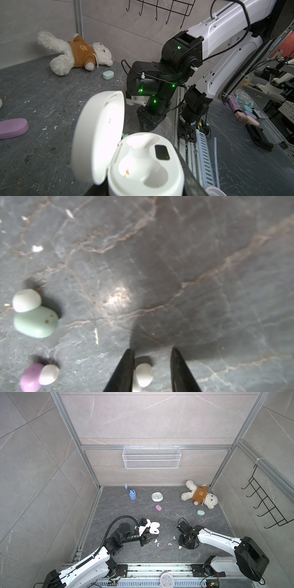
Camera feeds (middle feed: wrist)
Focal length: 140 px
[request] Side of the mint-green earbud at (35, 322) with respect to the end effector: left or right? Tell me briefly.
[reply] Left, that's it.
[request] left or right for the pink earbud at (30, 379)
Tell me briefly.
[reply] My answer: left.
